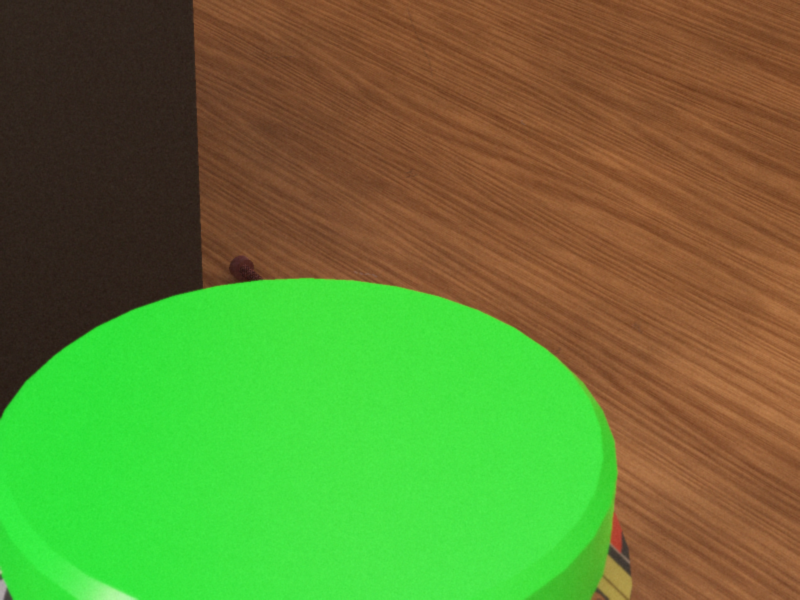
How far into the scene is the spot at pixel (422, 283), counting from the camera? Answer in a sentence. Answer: Its depth is about 0.456 metres.
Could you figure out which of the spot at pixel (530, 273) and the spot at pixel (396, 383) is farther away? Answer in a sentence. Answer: The spot at pixel (530, 273), it's more distant.
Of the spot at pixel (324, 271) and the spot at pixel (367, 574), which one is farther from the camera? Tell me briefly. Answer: The spot at pixel (324, 271), I'd say.
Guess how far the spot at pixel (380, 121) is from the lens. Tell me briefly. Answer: Depth: 0.536 metres.
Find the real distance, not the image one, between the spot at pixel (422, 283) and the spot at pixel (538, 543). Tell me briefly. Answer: About 0.243 metres apart.
